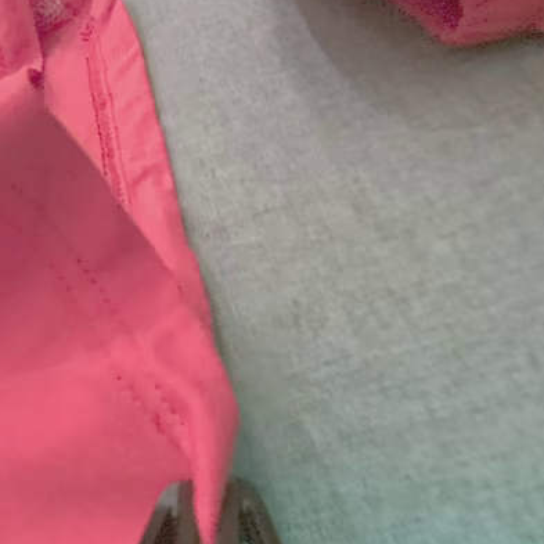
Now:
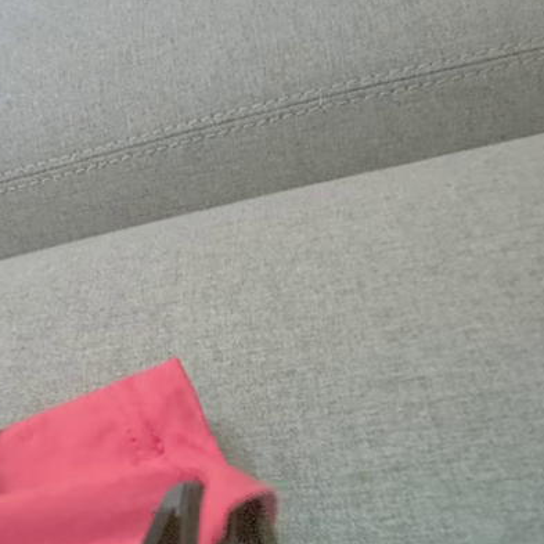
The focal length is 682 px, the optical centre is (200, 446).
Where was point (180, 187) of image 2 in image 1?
hidden
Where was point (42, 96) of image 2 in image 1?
out of view
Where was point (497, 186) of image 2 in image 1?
out of view
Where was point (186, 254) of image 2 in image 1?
out of view
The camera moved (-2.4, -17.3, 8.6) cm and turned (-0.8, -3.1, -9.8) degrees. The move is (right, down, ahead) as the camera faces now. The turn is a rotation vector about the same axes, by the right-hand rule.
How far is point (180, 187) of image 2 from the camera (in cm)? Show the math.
In image 1: hidden, so can't triangulate
Estimated depth ≈ 35.4 cm
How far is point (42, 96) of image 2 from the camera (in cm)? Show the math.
In image 1: out of view, so can't triangulate
Estimated depth ≈ 37.1 cm
